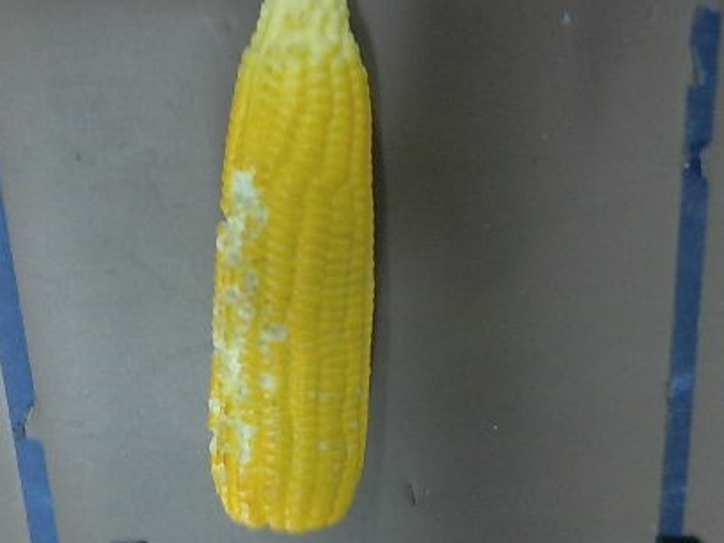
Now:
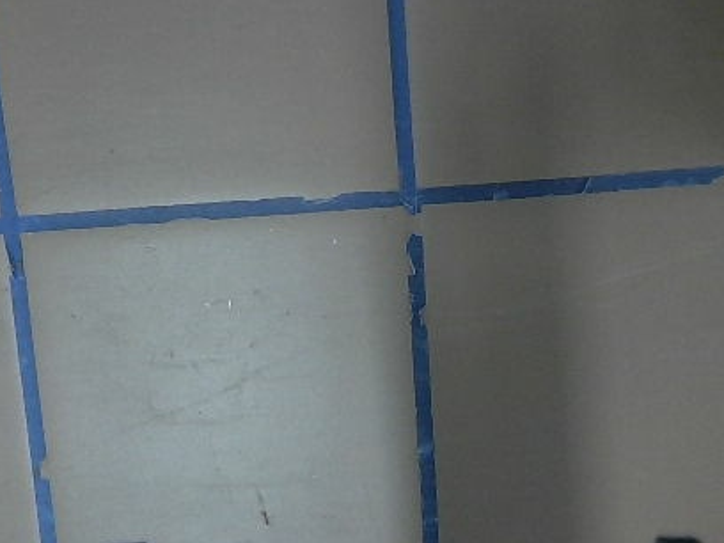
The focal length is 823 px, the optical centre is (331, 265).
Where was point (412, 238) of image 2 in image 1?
[704, 16]
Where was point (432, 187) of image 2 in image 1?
out of view
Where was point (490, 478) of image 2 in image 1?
out of view
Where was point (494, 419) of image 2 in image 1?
out of view
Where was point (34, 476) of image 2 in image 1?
[15, 436]
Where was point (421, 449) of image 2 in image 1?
[675, 383]
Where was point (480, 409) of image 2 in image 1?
out of view
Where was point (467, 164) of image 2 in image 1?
out of view
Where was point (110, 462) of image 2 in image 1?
[150, 411]
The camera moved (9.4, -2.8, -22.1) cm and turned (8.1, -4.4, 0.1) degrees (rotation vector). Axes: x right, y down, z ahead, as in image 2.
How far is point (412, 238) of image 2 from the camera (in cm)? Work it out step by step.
Same point in image 1: (704, 16)
Lens distortion: small
With the camera's turn undone = (704, 16) rotated by (-8.1, 4.4, -0.1) degrees = (769, 131)
Parallax in x = 769 - 412 = 357 px
Pixels from centre = 769 - 331 = 438 px
Depth = (focal length · move right - pixels from centre · move ahead) / parallax = (823 · 9.4 - 438 · (-22.1)) / 357 = (7736.2 - (-9679.8)) / 357 = 17416 / 357 = 48.8 cm
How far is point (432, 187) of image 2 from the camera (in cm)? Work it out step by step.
Same point in image 1: out of view, so can't triangulate
Estimated depth ≈ 48.5 cm
